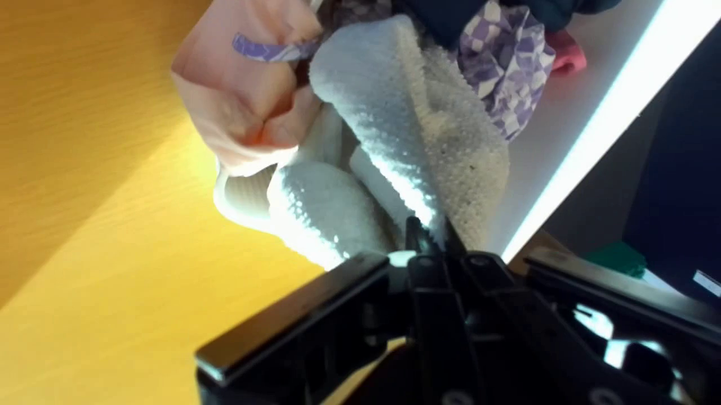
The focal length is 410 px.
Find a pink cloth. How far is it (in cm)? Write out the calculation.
Pixel: (569, 62)
Opposite edges: (562, 30), (570, 74)
Span in pixels = √((570 − 562)² + (74 − 30)²) = 45 px
Actual span ≈ 4.1 cm
Distance = focal length × actual span / span in pixels = 410 × 4.1 / 45 = 37.4 cm
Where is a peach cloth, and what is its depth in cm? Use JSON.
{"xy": [254, 114], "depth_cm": 22.8}
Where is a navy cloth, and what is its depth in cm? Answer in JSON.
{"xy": [552, 17], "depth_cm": 34.7}
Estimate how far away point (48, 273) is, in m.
0.418
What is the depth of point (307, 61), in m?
0.225
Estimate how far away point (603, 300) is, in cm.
10.8
